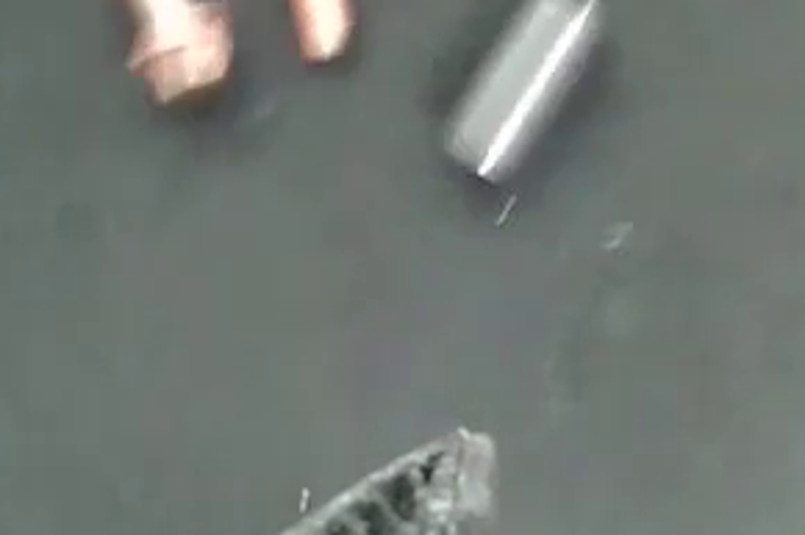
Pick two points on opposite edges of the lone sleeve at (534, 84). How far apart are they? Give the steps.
Actual size ≈ 1.8 cm
Endpoints: (485, 58), (568, 102)
Apparent size = √((568 - 485)² + (102 - 58)²) = 94 px
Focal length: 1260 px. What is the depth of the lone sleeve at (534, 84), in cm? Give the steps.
Distance = focal length · actual size / apparent size = 1260 · 1.8 / 94 = 24.1 cm
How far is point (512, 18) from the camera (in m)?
0.24
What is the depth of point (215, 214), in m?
0.25
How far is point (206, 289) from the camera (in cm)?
25.3
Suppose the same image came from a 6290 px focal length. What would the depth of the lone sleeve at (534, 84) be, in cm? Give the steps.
Distance = focal length · actual size / apparent size = 6290 · 1.8 / 94 = 120.4 cm
